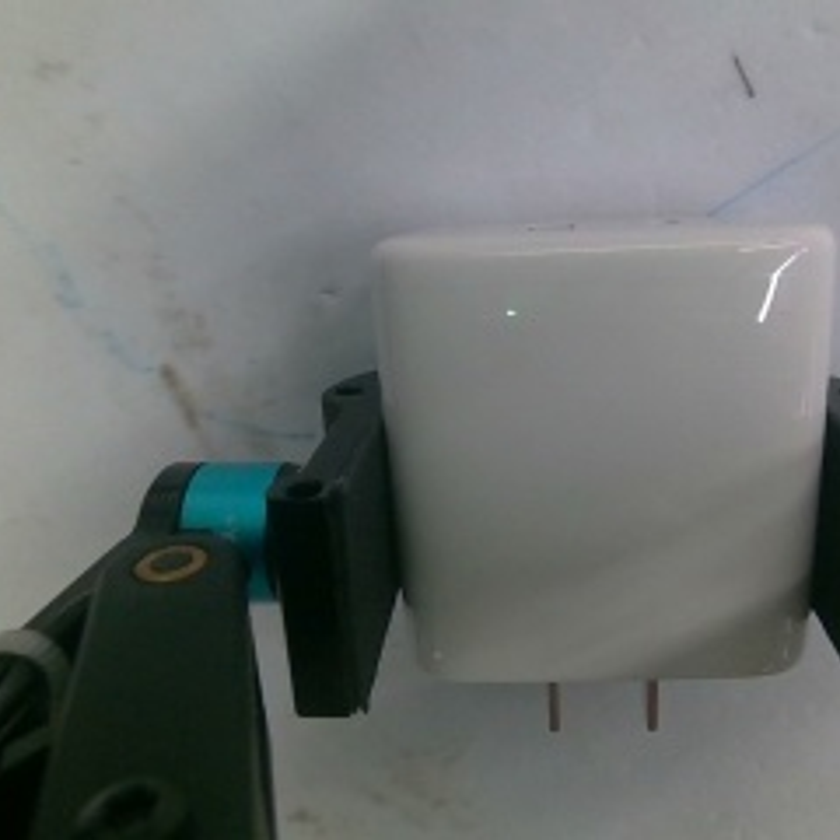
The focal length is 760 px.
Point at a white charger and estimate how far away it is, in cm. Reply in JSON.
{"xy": [603, 351], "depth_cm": 6.7}
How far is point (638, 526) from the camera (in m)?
0.072
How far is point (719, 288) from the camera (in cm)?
6.5
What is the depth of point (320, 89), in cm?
9.4
